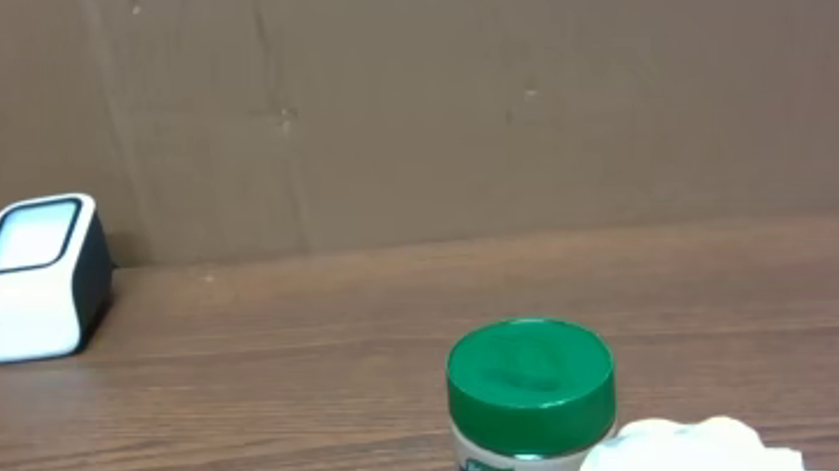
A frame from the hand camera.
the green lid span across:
6 cm
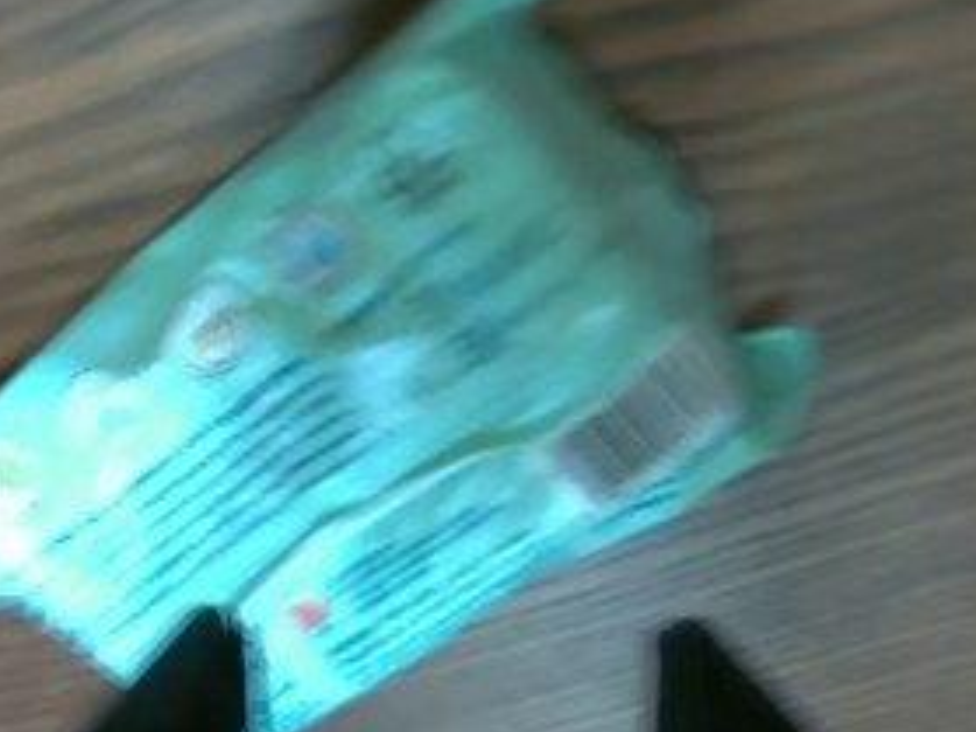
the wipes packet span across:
6 cm
